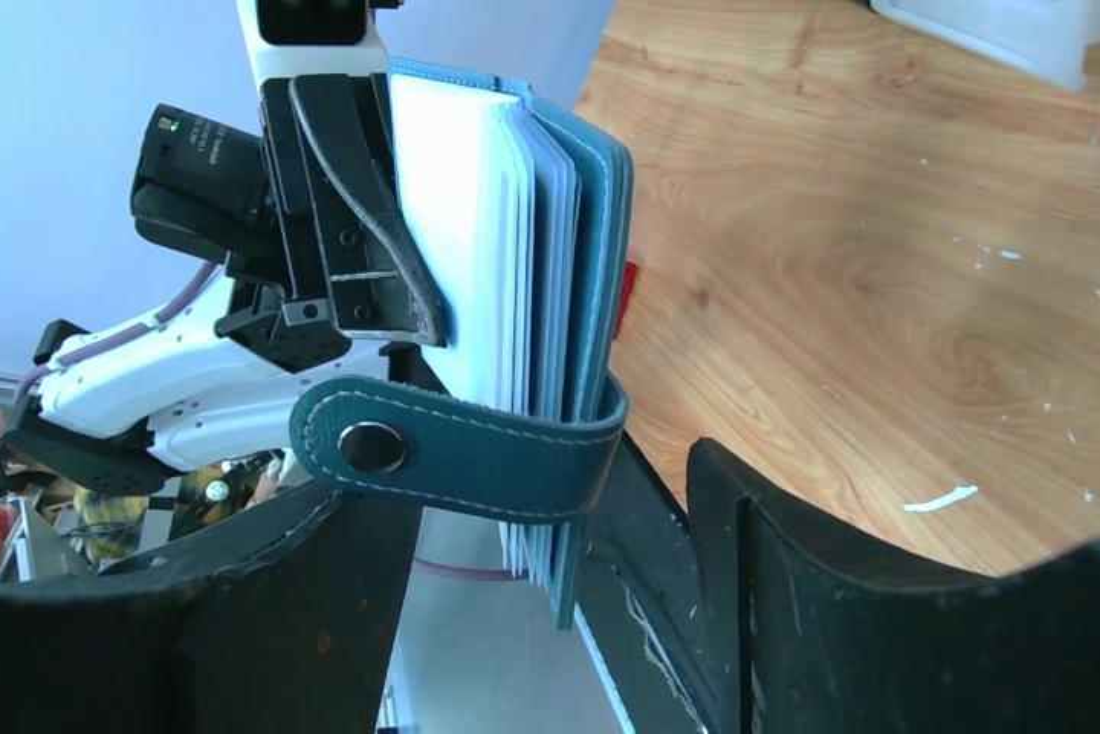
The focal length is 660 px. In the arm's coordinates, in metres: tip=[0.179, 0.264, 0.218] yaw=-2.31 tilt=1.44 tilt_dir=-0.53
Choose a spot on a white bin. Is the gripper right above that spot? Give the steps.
White bin: pixel (1033, 34)
Spot straight below the gripper: (1022, 533)
Gap right in the picture ≈ 0.073 m
Gap up in the picture ≈ 0.164 m
Picture right, in the arm's axes = (cos(yaw), sin(yaw)) = (cos(-2.31), sin(-2.31)) = (-0.674, -0.739)
Picture up, in the arm's axes = (-sin(yaw), cos(yaw)) = (0.739, -0.674)
Move = gap right × picture right + gap up × picture up = 0.073 × (-0.674, -0.739) + 0.164 × (0.739, -0.674) = (0.072, -0.164) m
Goal = tip + move = (0.179, 0.264) + (0.072, -0.164) = (0.251, 0.100) m
Length of the move = √(0.072² + (-0.164)²) = 0.179 m
Lined up (within 0.02 m)? 0.179 ≥ 0.02, so no
